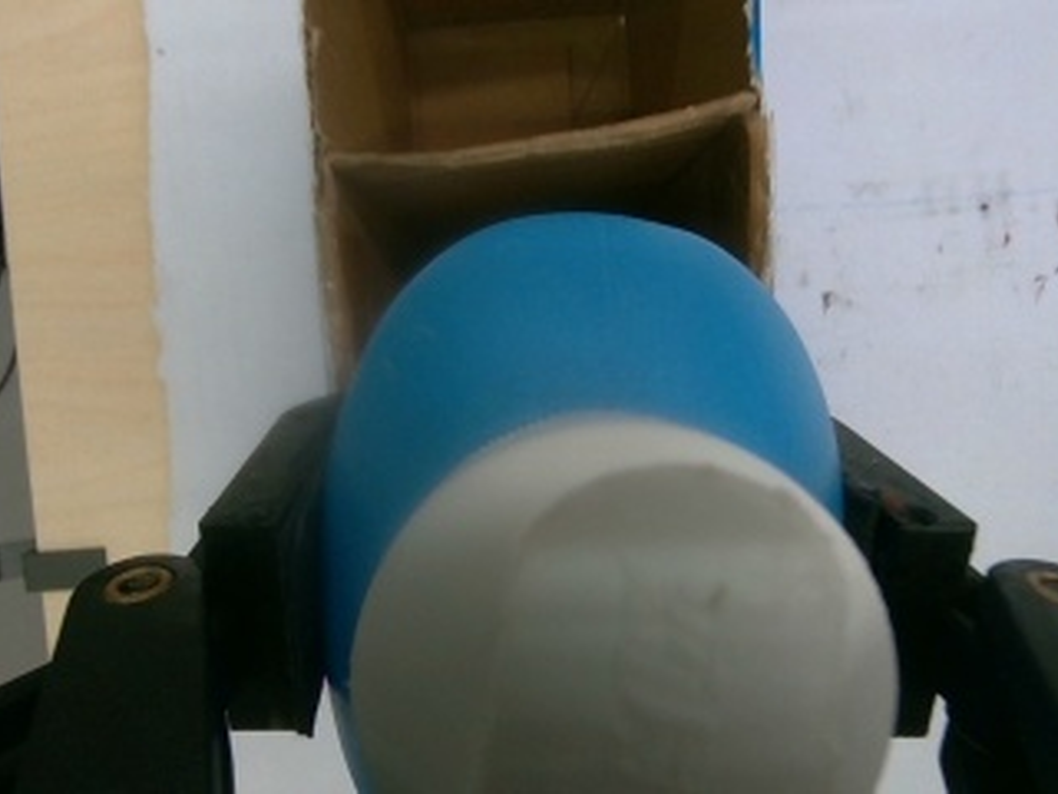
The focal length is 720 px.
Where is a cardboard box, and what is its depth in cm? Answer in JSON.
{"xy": [507, 107], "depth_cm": 31.4}
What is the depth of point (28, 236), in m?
0.36
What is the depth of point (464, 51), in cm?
31.3
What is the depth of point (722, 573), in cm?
5.2
